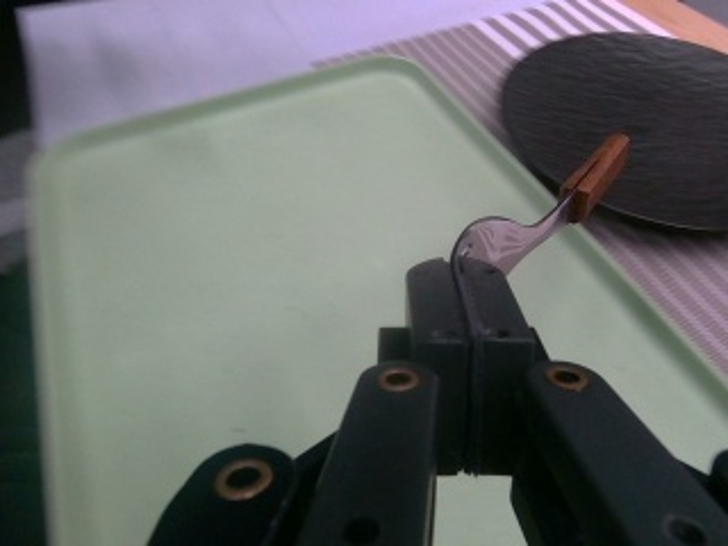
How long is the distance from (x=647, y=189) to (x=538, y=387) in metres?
0.263

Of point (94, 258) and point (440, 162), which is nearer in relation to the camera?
point (94, 258)

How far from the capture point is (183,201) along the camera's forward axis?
1.005 ft

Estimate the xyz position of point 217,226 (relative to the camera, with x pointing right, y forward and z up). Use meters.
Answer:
(-0.083, 0.292, 0.027)

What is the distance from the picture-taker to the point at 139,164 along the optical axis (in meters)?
0.328

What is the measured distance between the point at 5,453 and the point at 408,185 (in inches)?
9.20

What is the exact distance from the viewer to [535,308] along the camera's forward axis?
0.243m

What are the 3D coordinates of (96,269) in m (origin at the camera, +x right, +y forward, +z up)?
(-0.142, 0.277, 0.002)

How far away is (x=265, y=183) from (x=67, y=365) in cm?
14.4

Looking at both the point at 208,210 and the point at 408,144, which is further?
the point at 408,144

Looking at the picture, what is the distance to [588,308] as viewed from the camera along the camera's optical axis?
24.0cm

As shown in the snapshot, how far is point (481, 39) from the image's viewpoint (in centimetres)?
40.8

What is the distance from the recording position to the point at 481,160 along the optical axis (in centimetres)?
31.3

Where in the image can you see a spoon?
(517, 237)

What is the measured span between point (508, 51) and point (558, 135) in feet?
0.411

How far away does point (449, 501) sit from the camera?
193 mm

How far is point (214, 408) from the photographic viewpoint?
0.225m
